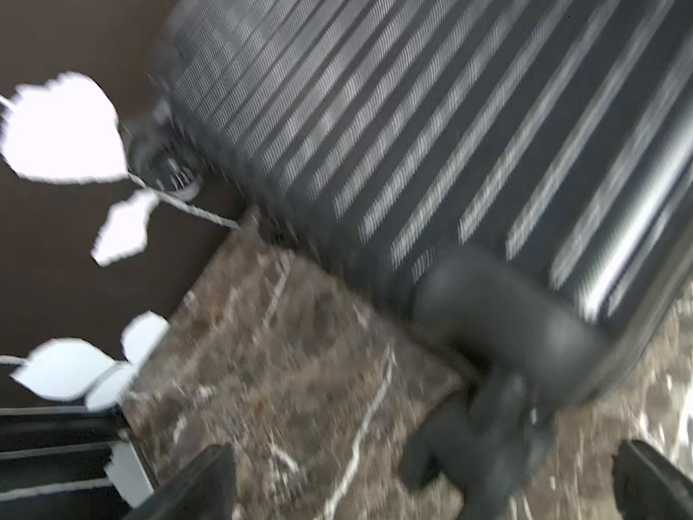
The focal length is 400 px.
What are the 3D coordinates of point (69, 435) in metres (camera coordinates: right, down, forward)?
(-0.332, 0.201, 0.579)

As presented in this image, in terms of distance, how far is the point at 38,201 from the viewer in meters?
0.445

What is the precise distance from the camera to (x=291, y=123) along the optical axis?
23.3 cm

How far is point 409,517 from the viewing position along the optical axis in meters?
0.348

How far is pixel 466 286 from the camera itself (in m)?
0.150

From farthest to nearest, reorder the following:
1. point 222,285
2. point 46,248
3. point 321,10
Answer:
1. point 222,285
2. point 46,248
3. point 321,10

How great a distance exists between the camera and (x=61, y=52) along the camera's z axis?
0.392m

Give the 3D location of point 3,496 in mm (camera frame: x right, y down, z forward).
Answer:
(-341, 224, 496)

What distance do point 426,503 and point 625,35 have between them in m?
0.349

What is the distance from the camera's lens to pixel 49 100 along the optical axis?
406 millimetres

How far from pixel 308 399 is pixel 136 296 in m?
0.264

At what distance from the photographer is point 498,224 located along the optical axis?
0.148 metres

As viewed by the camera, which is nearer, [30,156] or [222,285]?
[30,156]

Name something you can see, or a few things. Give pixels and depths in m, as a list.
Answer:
- wheel (483, 461): 0.148 m

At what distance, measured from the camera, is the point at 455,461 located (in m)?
0.155

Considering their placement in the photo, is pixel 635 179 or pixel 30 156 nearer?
pixel 635 179

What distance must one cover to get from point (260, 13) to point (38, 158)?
0.275 m
